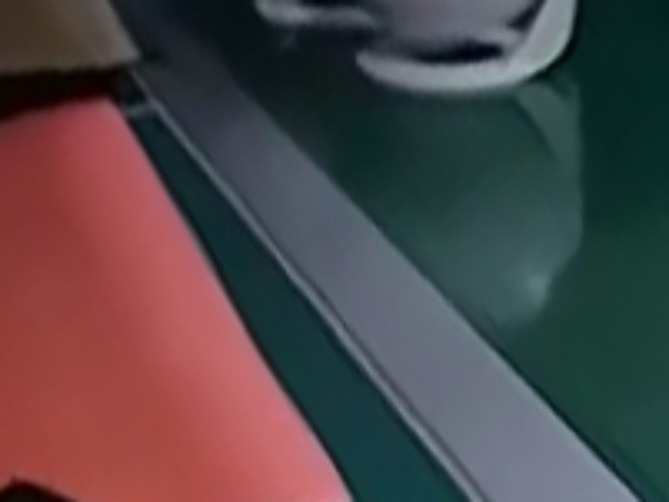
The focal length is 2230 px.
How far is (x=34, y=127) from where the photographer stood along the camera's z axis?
2.946 feet

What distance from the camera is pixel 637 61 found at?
4.480 feet

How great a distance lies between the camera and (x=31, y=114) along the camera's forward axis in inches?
36.20

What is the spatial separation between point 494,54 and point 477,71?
11 mm

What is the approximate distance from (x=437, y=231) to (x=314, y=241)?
0.06 metres

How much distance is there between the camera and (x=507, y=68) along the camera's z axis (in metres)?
1.05

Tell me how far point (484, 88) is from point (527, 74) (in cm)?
2.5

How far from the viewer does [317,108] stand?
51.52 inches

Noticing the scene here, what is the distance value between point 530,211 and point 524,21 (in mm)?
91

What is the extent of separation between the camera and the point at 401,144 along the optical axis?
43.85 inches

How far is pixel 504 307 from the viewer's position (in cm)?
104.4

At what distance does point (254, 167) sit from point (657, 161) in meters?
0.40

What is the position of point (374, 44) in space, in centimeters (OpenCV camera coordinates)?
(1.9, -9.7, 104.4)

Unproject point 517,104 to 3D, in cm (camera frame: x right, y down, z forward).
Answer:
(8.6, -6.9, 104.0)

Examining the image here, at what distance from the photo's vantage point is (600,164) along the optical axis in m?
1.38

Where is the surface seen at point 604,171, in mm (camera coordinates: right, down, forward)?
(169, -50, 1386)

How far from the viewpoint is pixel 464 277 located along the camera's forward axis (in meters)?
1.03

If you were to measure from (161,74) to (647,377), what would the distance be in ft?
1.60
